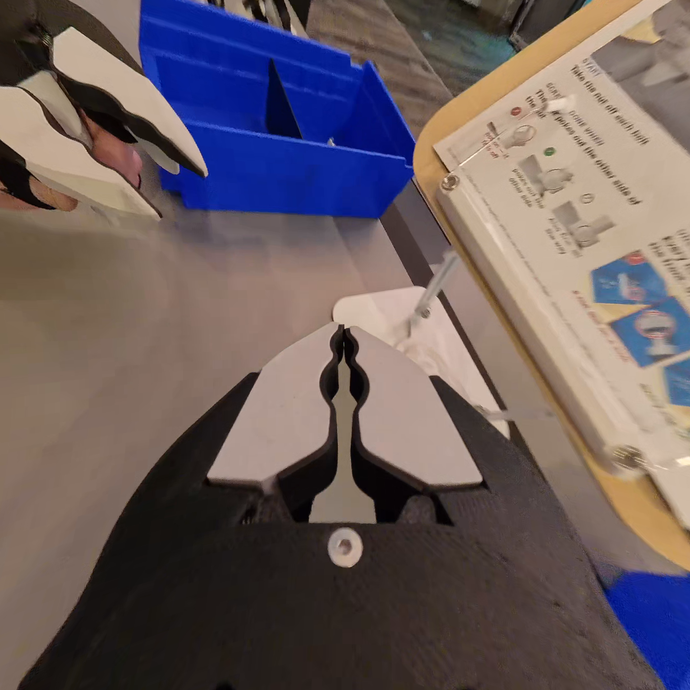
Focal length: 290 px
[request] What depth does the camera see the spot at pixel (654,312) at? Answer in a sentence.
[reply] That's 6.4 inches.
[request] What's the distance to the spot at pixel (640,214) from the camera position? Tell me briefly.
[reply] Looks like 6.8 inches.
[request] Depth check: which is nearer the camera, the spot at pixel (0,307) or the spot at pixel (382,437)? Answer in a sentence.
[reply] The spot at pixel (382,437) is closer.
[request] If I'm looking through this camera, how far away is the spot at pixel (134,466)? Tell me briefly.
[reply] 8.5 inches.
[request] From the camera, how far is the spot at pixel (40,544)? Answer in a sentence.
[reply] I'd say 7.2 inches.
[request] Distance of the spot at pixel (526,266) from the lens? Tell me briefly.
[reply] Approximately 7.5 inches.
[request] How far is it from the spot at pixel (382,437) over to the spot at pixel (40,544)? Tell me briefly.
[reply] About 9.8 inches.
